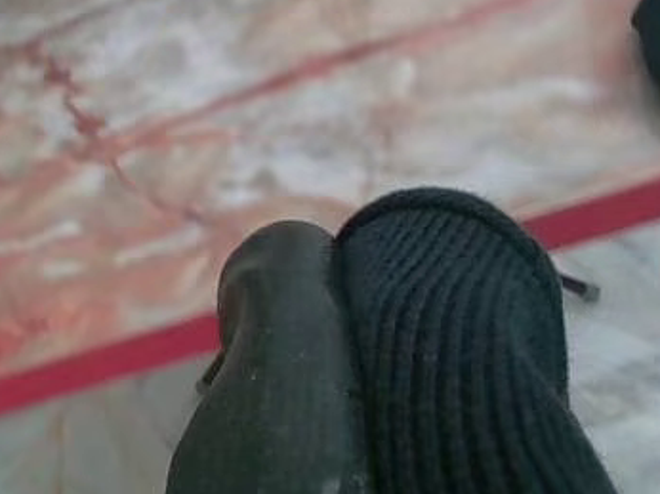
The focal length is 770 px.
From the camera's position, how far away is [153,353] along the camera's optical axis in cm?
23.3

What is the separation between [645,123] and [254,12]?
242mm

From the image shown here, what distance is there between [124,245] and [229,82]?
109 mm

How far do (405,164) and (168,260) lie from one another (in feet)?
0.276

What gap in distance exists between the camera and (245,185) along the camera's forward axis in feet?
0.888

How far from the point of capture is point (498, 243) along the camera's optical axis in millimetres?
86

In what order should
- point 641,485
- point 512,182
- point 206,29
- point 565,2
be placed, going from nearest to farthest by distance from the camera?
1. point 512,182
2. point 565,2
3. point 206,29
4. point 641,485

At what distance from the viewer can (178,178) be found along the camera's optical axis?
293mm

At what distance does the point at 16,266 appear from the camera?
0.945ft

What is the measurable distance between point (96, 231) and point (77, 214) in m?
0.022

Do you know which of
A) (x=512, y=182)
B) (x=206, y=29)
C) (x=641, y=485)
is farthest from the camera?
(x=641, y=485)

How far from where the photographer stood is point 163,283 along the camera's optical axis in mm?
245

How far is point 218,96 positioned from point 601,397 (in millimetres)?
874

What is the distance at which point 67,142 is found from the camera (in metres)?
0.359

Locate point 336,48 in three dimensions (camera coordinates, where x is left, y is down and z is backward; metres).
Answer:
(-0.003, -0.086, -0.333)

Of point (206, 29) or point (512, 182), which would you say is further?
point (206, 29)

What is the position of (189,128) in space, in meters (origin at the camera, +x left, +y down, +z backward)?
(0.060, -0.050, -0.323)

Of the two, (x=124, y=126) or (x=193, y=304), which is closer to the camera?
(x=193, y=304)

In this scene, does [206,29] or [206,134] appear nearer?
[206,134]

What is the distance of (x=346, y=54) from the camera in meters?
0.323

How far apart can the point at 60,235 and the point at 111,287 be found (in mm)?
55

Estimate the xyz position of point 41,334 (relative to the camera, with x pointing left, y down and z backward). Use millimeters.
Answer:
(95, 29, -247)

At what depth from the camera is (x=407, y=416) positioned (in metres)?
0.072
